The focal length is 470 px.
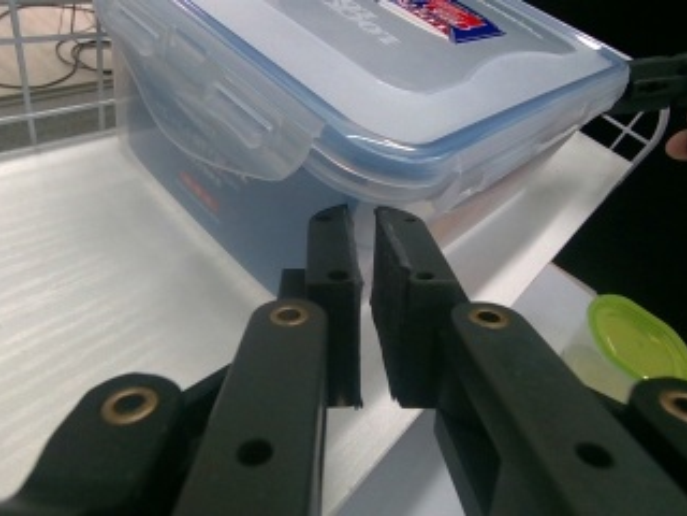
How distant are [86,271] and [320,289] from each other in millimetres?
327

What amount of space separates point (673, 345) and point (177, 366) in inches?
17.43

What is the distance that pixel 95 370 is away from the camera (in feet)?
0.991

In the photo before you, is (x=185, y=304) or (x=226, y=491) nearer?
(x=226, y=491)

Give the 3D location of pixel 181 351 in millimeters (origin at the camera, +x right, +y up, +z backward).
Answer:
(-116, -66, -328)

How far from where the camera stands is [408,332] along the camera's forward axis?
0.083 m

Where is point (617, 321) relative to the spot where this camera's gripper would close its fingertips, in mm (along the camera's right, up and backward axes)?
(255, -59, -340)

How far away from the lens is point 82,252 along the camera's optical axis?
36.0 cm

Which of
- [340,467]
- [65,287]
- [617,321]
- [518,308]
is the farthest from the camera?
[518,308]

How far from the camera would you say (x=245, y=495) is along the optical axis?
0.152 feet

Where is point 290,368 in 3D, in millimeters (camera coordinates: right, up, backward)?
(-7, -15, -65)

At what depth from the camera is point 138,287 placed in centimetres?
35.5

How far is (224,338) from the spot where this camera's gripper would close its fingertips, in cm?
25.8

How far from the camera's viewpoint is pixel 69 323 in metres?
0.320

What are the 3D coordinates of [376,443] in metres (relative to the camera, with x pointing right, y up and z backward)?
(0.023, -0.129, -0.325)

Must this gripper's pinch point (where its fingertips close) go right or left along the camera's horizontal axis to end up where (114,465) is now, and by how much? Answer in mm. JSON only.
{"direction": "left", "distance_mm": 32}

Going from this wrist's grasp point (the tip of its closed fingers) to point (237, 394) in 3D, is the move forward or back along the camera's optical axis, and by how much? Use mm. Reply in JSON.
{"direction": "back", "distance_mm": 52}

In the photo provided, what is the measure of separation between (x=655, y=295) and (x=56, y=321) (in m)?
0.701

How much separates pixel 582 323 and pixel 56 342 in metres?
0.500

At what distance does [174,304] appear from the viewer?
1.163ft

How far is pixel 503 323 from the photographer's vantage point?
7.6 cm

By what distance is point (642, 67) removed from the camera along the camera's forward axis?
0.239m

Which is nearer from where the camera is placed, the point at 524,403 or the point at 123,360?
the point at 524,403

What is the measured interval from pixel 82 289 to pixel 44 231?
2.65 inches

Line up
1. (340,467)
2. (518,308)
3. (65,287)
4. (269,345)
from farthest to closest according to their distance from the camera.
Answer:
(518,308), (65,287), (340,467), (269,345)

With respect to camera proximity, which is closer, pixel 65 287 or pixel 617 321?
pixel 65 287

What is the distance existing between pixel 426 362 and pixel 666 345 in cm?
46.5
